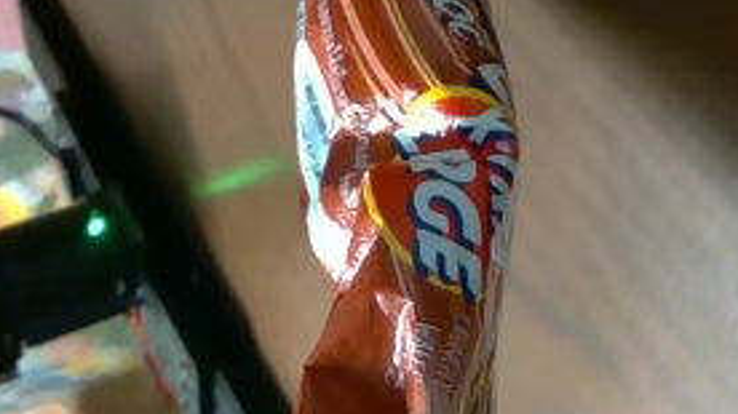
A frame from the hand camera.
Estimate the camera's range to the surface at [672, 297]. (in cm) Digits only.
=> 14.5
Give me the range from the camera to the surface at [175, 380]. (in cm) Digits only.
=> 46.1
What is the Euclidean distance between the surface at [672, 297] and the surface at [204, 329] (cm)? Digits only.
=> 31.6
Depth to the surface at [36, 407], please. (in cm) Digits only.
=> 157.2
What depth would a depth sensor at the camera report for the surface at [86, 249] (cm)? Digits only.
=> 43.4
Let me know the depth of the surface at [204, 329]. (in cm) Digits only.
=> 42.9
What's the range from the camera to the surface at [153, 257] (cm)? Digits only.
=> 45.1
